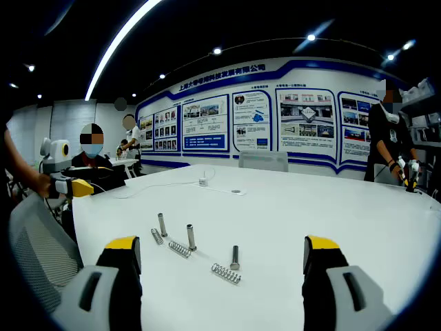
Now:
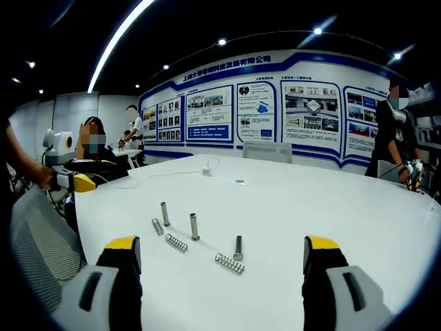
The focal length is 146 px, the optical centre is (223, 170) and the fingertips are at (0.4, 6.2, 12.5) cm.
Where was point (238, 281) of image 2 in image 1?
[234, 290]
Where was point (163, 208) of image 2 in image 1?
[160, 219]
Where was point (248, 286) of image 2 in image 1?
[245, 294]
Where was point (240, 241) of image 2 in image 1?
[236, 251]
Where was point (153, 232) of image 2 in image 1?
[151, 242]
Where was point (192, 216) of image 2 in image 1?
[189, 227]
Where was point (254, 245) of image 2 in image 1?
[251, 255]
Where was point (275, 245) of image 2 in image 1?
[271, 254]
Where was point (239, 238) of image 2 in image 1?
[235, 248]
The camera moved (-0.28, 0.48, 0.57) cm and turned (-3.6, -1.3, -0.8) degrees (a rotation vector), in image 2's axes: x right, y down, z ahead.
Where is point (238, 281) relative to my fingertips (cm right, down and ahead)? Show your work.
Same point in image 1: (234, 290)
Lens distortion: too large to triangulate
Estimated depth ~ 16.7 cm
Right of the camera ~ 2.2 cm
Down from the camera ~ 16.2 cm
From the fingertips = (right, down, depth) - fingertips = (2.2, 16.2, 16.7) - (0.4, 6.2, 12.5) = (1.8, 10.0, 4.2) cm
Is that point where the fingertips would close? no
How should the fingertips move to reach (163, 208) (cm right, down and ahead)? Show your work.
Same point in image 1: (160, 219)
Lens distortion: too large to triangulate
Estimated depth ~ 29.0 cm
Right of the camera ~ -12.9 cm
Down from the camera ~ 8.2 cm
From the fingertips = (right, down, depth) - fingertips = (-12.9, 8.2, 29.0) - (0.4, 6.2, 12.5) = (-13.3, 2.0, 16.5) cm
Is that point where the fingertips would close? no
